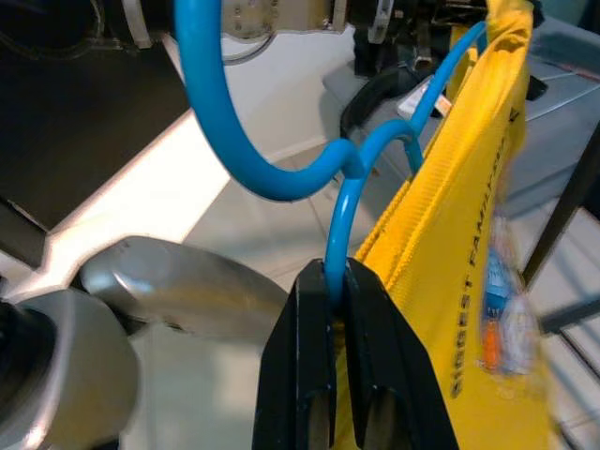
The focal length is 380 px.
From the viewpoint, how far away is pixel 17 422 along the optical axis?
221mm

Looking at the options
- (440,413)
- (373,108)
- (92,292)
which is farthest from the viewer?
(373,108)

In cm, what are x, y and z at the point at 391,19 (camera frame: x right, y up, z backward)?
(7.2, 15.8, -29.2)

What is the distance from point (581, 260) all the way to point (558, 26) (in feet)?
1.743

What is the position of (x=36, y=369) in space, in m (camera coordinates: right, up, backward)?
(-0.161, -0.091, -0.229)

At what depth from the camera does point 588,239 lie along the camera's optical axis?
0.888 meters

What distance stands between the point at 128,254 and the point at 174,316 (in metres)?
0.077

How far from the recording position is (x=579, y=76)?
0.774 m

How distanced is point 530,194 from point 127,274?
656 millimetres

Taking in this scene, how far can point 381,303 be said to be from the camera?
0.082m

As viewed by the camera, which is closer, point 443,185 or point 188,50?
point 188,50

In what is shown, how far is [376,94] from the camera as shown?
83.2cm

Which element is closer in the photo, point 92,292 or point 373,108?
point 92,292

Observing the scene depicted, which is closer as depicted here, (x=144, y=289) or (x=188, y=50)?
(x=188, y=50)

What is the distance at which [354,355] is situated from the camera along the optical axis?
74 mm

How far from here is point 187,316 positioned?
0.385m

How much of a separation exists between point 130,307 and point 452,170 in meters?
0.312

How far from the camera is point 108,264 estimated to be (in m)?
0.341

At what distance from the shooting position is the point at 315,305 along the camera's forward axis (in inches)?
3.16

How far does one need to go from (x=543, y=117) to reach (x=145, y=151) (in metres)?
1.055

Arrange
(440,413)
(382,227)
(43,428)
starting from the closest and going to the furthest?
(440,413), (382,227), (43,428)

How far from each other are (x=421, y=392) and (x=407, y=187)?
3.15 inches

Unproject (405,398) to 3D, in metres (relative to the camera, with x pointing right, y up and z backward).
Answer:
(0.018, -0.030, -0.064)
